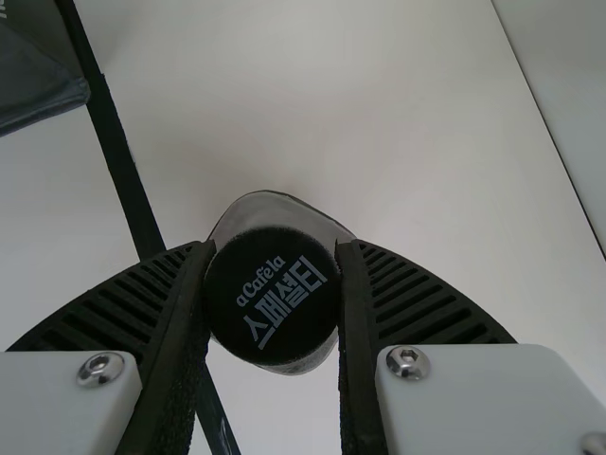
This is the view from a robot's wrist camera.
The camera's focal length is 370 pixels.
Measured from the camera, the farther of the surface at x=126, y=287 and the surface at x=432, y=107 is the surface at x=432, y=107.
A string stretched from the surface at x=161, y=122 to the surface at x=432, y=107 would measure 20 cm.
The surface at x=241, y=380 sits 26 cm from the camera.
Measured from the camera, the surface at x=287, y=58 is 28 cm away.
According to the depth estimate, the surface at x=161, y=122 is 27 cm from the camera.
